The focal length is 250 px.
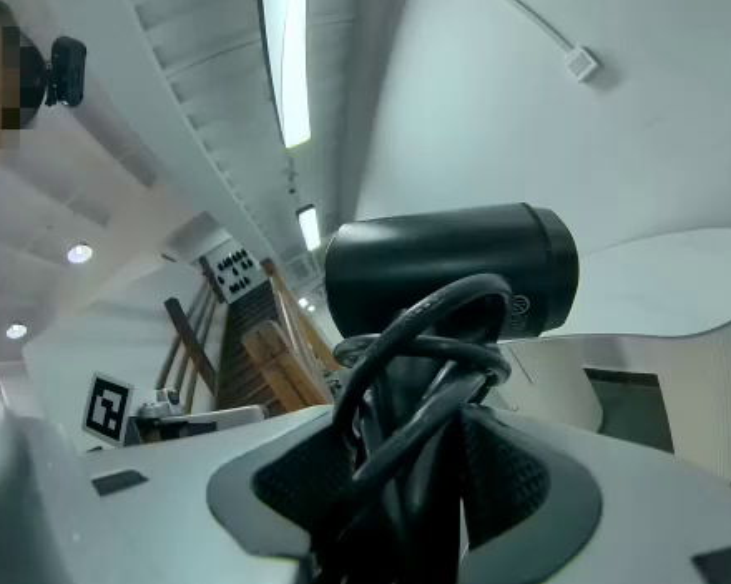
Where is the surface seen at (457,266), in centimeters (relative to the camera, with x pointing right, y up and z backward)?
(4.2, 1.2, -10.9)

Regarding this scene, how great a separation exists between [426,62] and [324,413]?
1458 mm

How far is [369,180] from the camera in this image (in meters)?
2.303

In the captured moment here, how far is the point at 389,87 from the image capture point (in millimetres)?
1261

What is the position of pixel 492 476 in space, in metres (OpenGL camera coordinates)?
(0.044, -0.068, -0.071)

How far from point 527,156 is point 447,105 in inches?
19.34

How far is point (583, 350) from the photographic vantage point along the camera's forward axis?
1028 millimetres

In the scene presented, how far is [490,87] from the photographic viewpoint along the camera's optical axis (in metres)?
0.748

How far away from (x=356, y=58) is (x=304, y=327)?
9.436 ft

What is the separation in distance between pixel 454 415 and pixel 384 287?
0.216 feet

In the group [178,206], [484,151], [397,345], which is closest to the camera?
[397,345]

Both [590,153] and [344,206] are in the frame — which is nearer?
[590,153]

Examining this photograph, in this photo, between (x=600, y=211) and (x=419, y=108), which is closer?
(x=600, y=211)

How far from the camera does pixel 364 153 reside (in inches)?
81.22

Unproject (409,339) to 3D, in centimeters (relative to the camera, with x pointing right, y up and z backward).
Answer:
(1.7, -1.8, -9.4)

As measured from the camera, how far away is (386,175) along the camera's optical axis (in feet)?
6.421

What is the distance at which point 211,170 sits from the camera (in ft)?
4.850

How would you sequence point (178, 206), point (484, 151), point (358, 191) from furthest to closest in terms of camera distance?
point (178, 206)
point (358, 191)
point (484, 151)

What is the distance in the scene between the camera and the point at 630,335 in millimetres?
324

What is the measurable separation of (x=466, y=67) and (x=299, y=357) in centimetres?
151.0

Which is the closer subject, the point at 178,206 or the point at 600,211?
the point at 600,211

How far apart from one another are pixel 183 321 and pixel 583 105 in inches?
168.51

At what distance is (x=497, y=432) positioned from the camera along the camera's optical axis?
7.3 cm
